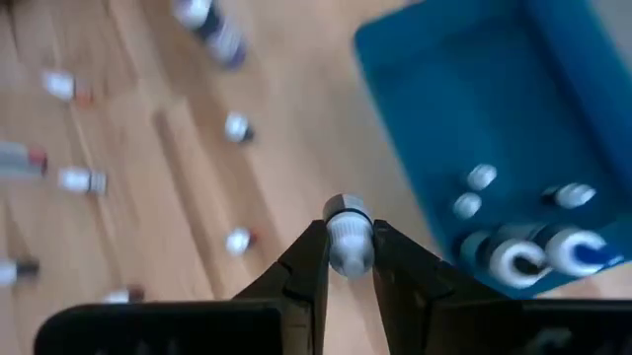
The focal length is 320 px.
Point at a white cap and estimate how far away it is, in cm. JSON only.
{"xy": [468, 203], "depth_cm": 26.7}
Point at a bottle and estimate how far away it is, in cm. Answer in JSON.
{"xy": [218, 37], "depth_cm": 30.1}
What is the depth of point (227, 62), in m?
0.340
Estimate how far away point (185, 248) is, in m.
0.337
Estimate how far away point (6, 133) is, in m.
0.387
